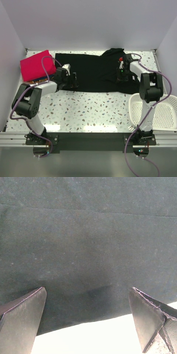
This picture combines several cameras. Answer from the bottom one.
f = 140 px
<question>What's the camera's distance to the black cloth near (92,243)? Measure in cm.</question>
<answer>16.6 centimetres</answer>
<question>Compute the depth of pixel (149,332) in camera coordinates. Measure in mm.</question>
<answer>93 millimetres</answer>
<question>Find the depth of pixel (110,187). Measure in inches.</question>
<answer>6.5 inches</answer>
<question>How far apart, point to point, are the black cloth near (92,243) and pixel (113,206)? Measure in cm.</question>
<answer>5.1 centimetres</answer>
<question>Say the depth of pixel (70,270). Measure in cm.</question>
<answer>16.1 centimetres</answer>
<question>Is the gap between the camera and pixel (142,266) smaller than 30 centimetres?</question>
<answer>yes</answer>
